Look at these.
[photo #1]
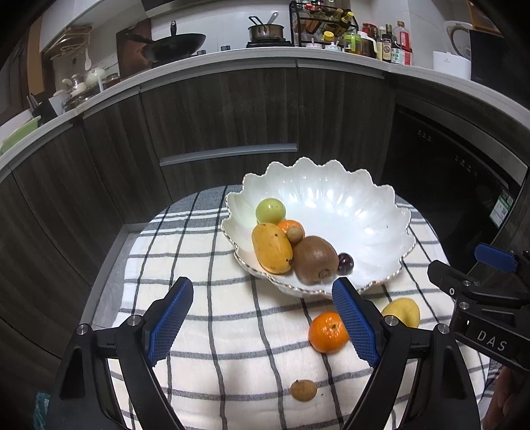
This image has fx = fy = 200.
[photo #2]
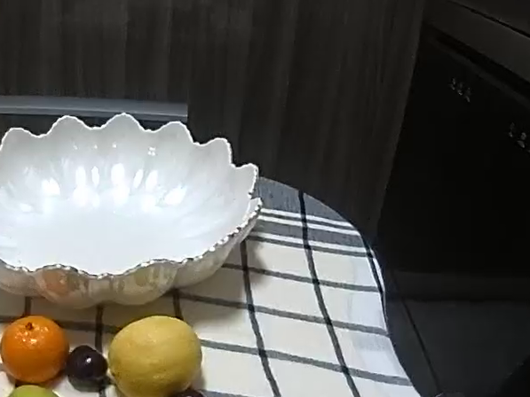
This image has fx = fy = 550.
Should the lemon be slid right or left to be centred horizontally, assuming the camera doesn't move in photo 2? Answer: right
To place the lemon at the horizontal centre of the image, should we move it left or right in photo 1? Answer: left
